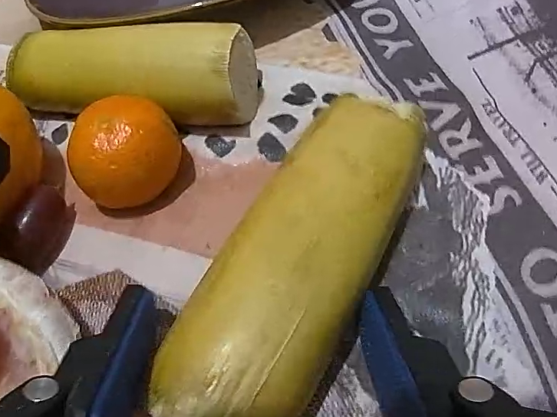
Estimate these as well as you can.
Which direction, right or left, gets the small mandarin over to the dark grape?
left
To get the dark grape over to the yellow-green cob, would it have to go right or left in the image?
right
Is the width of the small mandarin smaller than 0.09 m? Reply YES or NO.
YES
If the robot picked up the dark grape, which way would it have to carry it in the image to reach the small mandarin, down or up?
up
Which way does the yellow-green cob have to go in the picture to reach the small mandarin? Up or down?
up
